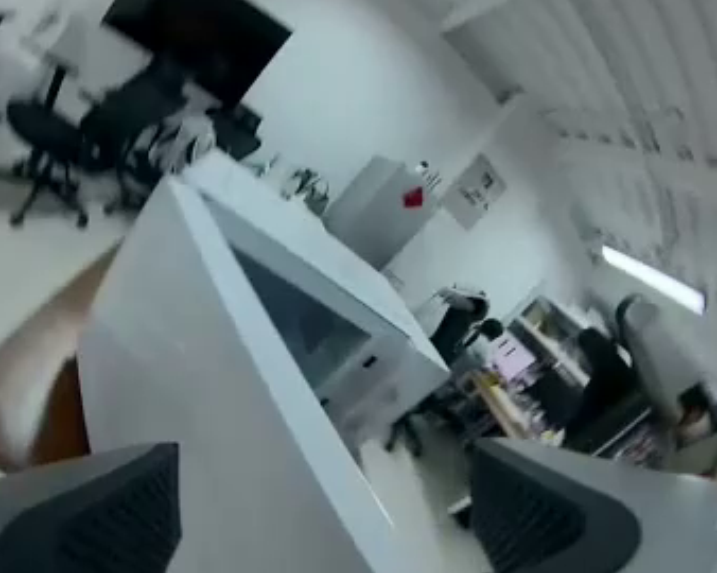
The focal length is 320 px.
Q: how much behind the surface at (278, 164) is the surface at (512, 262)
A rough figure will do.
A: Roughly 146 cm.
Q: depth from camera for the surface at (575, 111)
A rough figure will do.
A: Roughly 226 cm.
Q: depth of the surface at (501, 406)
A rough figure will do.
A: Roughly 237 cm.
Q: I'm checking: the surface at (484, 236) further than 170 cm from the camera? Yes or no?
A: Yes.
